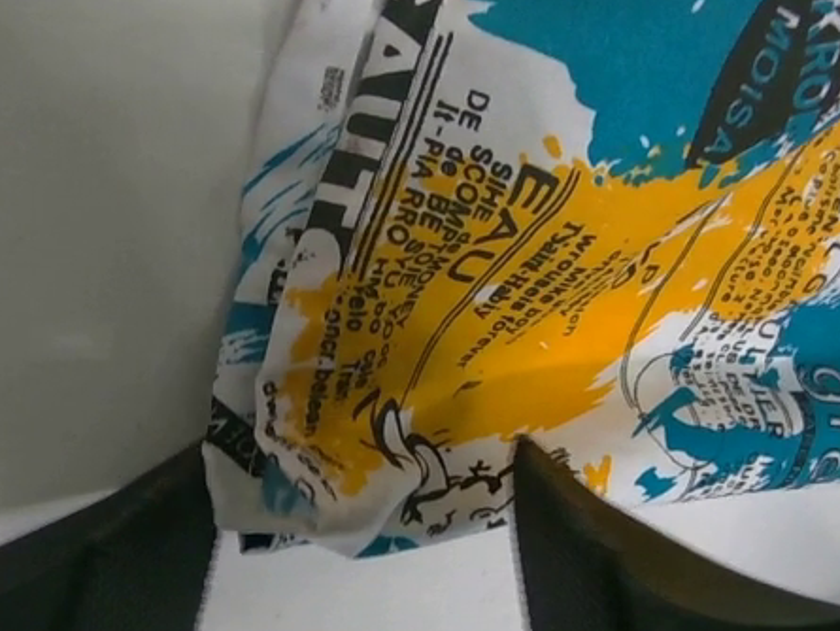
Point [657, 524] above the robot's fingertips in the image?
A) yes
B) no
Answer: B) no
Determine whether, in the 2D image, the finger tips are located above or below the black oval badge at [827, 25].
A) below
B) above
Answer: A) below
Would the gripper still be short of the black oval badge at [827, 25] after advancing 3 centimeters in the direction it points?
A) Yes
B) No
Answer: A) Yes
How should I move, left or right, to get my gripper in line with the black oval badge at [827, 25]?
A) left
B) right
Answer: B) right
